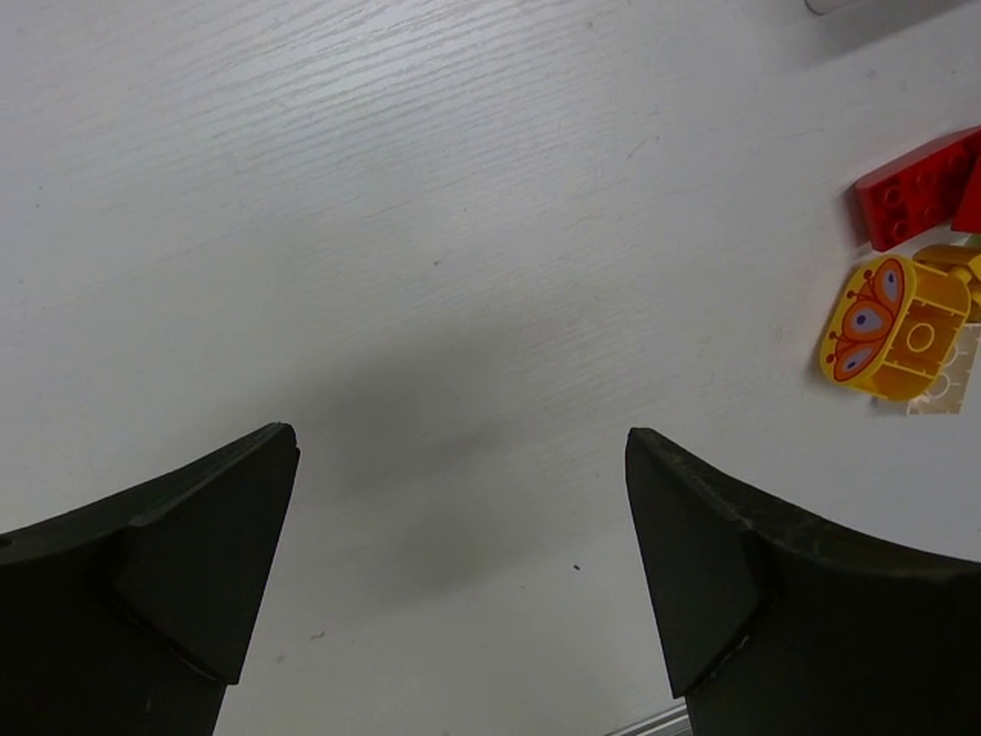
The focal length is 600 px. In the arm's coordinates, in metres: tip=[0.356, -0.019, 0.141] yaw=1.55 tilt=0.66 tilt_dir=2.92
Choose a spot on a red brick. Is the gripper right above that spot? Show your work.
Red brick: pixel (920, 187)
Going straight down, the gripper lands at: (426, 342)
Offset right in the picture ~ 0.219 m
Offset up in the picture ~ 0.069 m
Picture right, in the arm's axes = (cos(yaw), sin(yaw)) = (cos(1.55), sin(1.55)) = (0.021, 1.000)
Picture up, in the arm's axes = (-sin(yaw), cos(yaw)) = (-1.000, 0.021)
Move = offset right * picture right + offset up * picture up = 0.219 * (0.021, 1.000) + 0.069 * (-1.000, 0.021) = (-0.064, 0.220) m
Target = tip + move = (0.356, -0.019) + (-0.064, 0.220) = (0.292, 0.201) m
Distance to move = sqrt((-0.064)**2 + 0.220**2) = 0.229 m
Lined up (within 0.02 m)? 0.229 >= 0.02, so no
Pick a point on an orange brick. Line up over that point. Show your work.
Orange brick: pixel (892, 322)
Going straight down, the gripper lands at: (426, 342)
Offset right in the picture ~ 0.201 m
Offset up in the picture ~ 0.011 m
Picture right, in the arm's axes = (cos(yaw), sin(yaw)) = (cos(1.55), sin(1.55)) = (0.021, 1.000)
Picture up, in the arm's axes = (-sin(yaw), cos(yaw)) = (-1.000, 0.021)
Move = offset right * picture right + offset up * picture up = 0.201 * (0.021, 1.000) + 0.011 * (-1.000, 0.021) = (-0.007, 0.201) m
Target = tip + move = (0.356, -0.019) + (-0.007, 0.201) = (0.349, 0.182) m
Distance to move = sqrt((-0.007)**2 + 0.201**2) = 0.201 m
Lined up before the move (within 0.02 m)? 0.201 >= 0.02, so no
